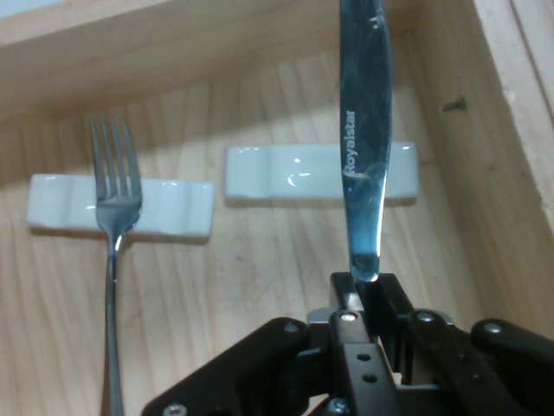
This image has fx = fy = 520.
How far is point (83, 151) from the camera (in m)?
0.338
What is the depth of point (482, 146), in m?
0.262
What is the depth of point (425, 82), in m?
0.322
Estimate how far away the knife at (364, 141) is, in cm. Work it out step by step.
True size ≈ 1.6 cm
Edges: (340, 141), (390, 141)
Apparent size = 390 − 340 = 50 px
Depth = focal length × true size ÷ apparent size = 520 × 1.6 ÷ 50 = 16.6 cm
